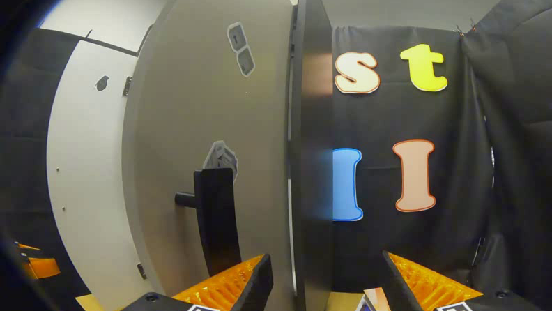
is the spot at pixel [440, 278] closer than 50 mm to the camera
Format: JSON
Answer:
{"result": false}
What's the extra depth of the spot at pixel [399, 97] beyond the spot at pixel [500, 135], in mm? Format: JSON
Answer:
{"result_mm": 278}
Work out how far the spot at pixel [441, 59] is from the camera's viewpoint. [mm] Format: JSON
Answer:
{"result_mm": 709}
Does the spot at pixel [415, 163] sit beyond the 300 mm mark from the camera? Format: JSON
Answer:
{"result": true}
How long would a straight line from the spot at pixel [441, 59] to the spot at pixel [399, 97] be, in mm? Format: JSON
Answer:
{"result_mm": 334}
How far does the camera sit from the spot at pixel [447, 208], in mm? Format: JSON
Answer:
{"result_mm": 657}
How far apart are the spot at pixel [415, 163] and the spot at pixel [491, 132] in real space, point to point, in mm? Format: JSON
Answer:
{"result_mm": 367}
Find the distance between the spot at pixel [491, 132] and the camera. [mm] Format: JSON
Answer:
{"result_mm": 545}
